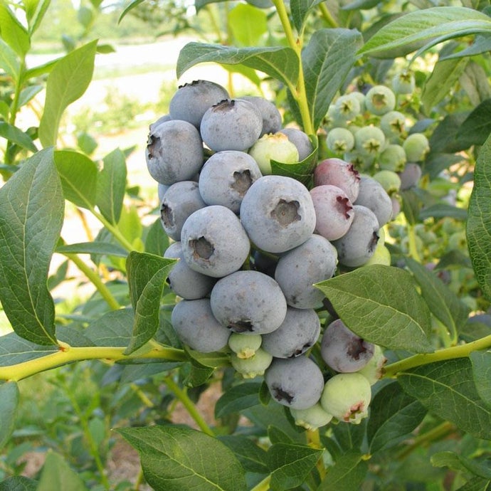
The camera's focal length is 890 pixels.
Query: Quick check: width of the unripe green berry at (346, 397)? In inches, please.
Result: 0.5
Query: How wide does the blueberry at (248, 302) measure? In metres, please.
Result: 0.017
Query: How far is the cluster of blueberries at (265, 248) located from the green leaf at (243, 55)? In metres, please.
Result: 0.046
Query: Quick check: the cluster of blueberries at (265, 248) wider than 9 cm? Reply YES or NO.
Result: NO.
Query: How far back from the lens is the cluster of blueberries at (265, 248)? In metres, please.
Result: 0.202
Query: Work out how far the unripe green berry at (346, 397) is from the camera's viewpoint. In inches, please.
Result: 8.6
